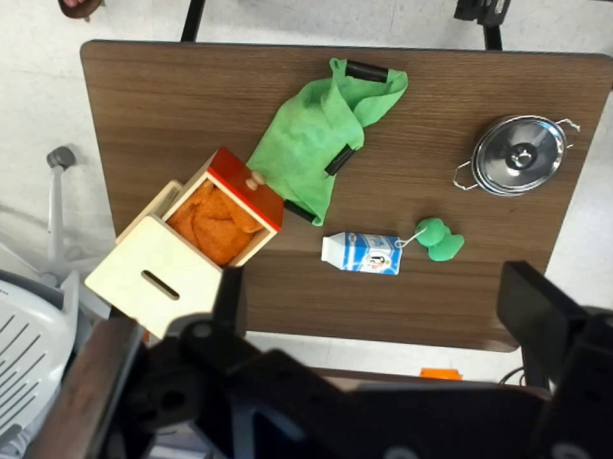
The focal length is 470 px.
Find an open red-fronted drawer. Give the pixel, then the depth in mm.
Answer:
(248,189), 584 mm

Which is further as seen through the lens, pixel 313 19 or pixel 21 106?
pixel 21 106

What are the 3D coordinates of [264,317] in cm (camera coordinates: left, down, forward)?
(7.0, 14.5, 77.2)

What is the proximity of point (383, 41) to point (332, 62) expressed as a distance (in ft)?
2.35

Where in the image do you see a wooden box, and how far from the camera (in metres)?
(159,274), 0.610 metres

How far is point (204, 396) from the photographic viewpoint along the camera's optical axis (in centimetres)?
10.5

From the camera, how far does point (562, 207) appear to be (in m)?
0.62

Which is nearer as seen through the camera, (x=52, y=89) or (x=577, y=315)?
(x=577, y=315)

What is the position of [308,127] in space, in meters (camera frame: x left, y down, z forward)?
(-0.002, -0.125, 0.571)

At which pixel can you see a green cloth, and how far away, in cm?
(315,136), 58.1 cm

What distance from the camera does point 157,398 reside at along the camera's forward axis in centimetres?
9.9

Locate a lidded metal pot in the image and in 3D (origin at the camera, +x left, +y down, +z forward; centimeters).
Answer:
(519, 156), at (-25.5, -8.8, 56.8)

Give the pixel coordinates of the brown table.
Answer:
(430, 83)

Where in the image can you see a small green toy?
(440,240)

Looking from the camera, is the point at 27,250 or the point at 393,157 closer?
the point at 393,157

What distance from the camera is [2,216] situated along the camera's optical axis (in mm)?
1604

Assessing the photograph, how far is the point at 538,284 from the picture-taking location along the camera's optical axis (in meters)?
0.14

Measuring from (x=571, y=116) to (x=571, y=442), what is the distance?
0.59 meters

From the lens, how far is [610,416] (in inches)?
3.07

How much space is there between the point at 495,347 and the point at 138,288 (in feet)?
1.82

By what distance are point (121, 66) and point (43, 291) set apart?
32.30 inches

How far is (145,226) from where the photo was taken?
0.57m

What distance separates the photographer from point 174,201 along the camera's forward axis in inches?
23.85
